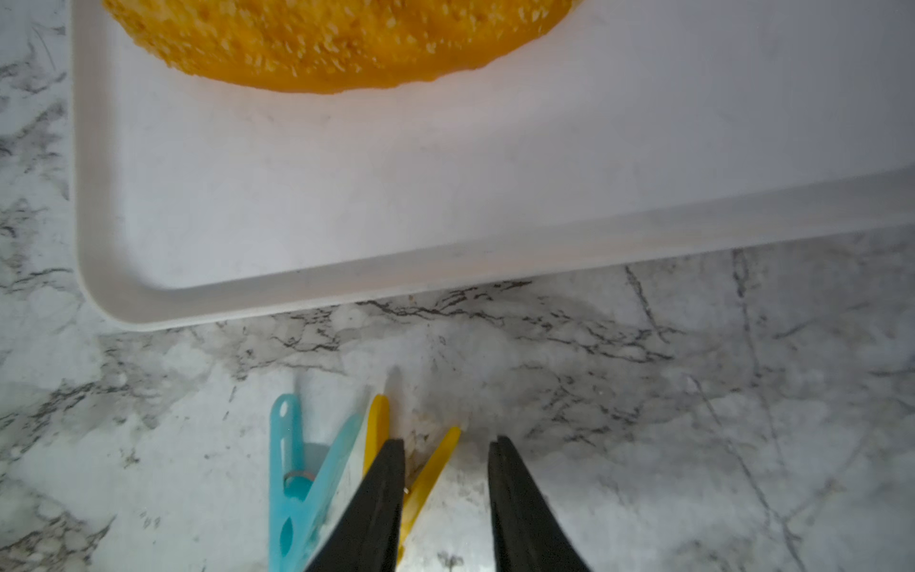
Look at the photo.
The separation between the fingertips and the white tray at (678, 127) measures 4.7 inches.
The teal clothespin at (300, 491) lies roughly 2.1 inches from the fingertips.
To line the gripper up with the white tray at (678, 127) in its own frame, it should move 2.8 inches right and 3.2 inches up.
